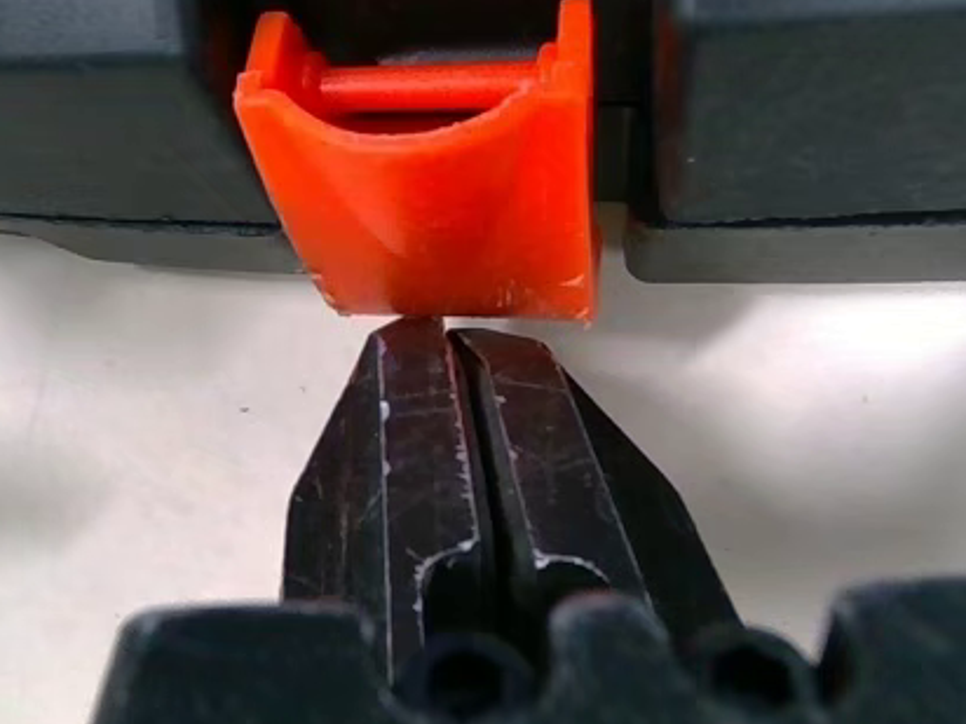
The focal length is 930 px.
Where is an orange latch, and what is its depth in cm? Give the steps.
Pixel: (430, 190)
Endpoints: (255, 165), (590, 157)
Size in the image = sqrt((590 - 255)**2 + (165 - 157)**2) = 335 px
True size ~ 2.7 cm
Distance = focal length * true size / size in the image = 930 * 2.7 / 335 = 7.5 cm
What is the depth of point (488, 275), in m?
0.088
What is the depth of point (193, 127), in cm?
7.7
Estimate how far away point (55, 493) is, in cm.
12.7
